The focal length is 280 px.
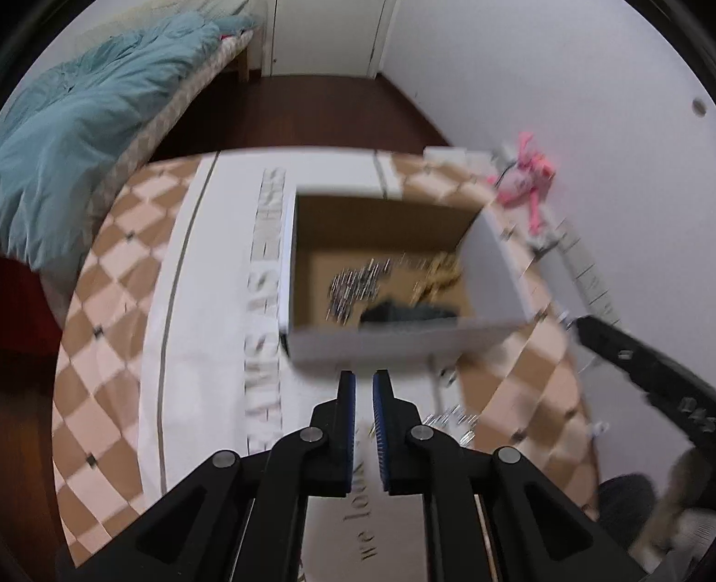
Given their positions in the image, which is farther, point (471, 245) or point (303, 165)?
point (303, 165)

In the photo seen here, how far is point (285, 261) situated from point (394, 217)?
0.119 meters

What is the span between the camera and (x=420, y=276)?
0.275 meters

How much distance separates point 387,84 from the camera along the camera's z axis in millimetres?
1777

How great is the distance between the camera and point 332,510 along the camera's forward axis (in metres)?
0.157

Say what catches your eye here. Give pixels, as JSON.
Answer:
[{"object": "silver chain necklace", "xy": [451, 417]}]

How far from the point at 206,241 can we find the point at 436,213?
8.98 inches

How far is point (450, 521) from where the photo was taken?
4.3cm

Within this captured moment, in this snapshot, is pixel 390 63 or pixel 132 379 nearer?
pixel 132 379

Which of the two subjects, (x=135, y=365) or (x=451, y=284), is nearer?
(x=135, y=365)

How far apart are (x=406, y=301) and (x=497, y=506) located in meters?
0.214

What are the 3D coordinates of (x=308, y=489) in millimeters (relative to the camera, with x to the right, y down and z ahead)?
(-13, 53, 62)

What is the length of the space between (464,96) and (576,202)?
76.5 cm

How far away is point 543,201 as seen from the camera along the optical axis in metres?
0.757

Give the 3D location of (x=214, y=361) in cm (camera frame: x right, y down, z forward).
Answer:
(-11.5, 5.5, 20.0)

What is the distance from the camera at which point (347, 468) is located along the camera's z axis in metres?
0.067

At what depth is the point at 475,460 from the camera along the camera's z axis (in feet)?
0.219

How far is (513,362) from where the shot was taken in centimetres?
24.5
